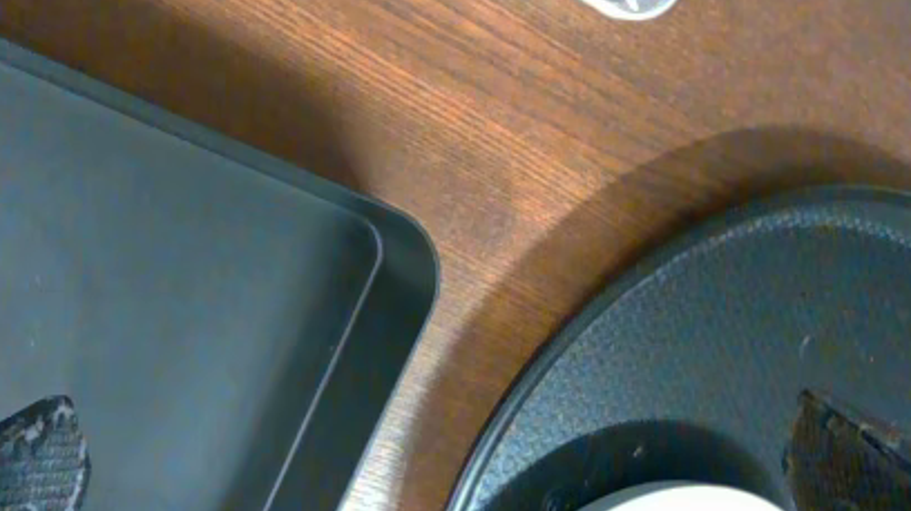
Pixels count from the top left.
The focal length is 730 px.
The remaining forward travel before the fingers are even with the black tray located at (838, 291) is twenty-one centimetres.
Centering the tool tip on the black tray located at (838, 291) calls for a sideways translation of eighteen centimetres to the right.
